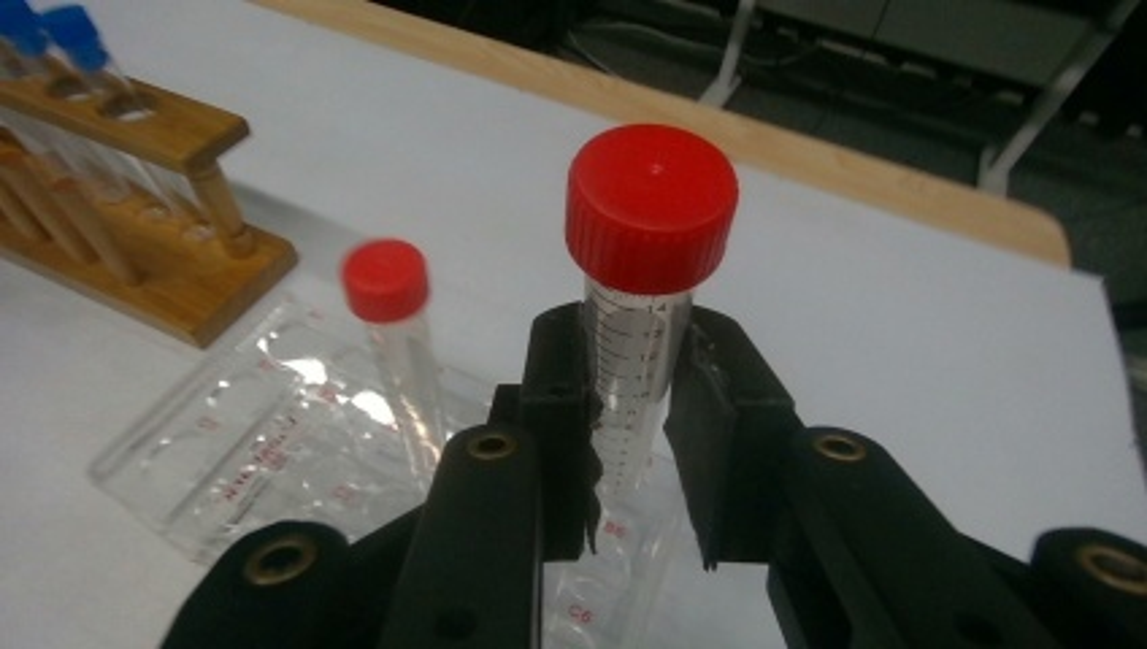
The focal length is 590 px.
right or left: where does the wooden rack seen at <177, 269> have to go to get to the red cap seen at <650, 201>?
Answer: right
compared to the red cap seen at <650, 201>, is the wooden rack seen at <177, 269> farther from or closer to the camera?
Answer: farther
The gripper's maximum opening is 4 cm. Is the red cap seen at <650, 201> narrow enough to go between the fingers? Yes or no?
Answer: Yes.
